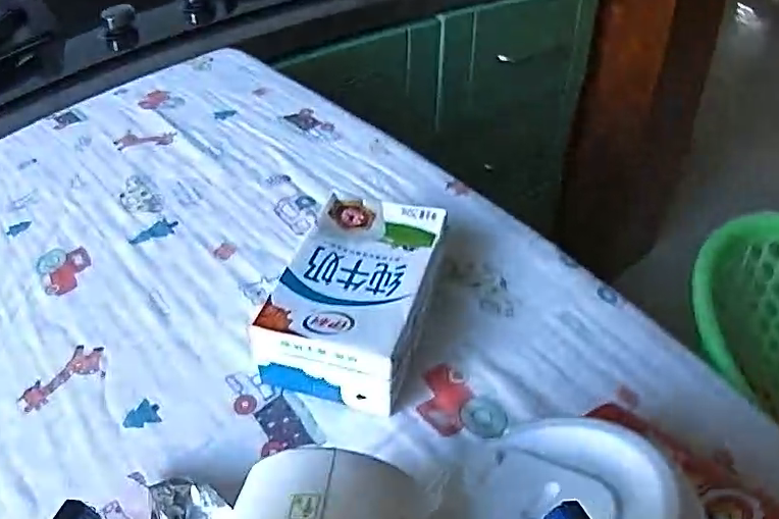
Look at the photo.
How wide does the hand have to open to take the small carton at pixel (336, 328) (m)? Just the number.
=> 0.067
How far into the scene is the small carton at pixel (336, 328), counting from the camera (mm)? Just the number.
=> 265
